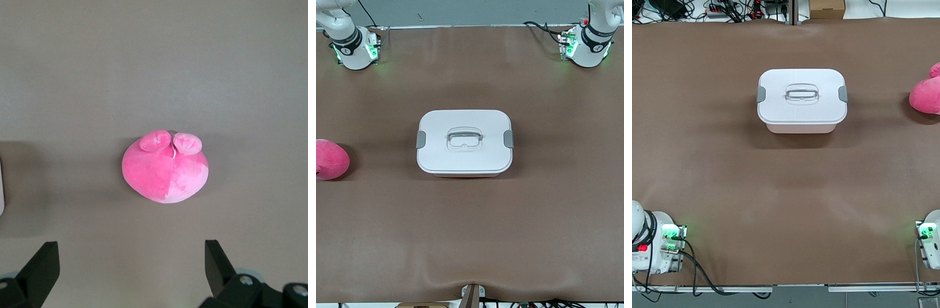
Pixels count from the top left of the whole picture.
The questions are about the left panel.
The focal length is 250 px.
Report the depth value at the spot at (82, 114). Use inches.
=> 24.0 in
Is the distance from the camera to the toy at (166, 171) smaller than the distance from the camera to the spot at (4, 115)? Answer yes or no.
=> Yes
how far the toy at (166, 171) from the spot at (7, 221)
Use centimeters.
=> 46.6 cm
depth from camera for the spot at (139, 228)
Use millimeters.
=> 648 mm
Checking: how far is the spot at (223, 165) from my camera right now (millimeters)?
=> 627 mm
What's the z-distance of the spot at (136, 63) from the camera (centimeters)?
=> 59.4 cm
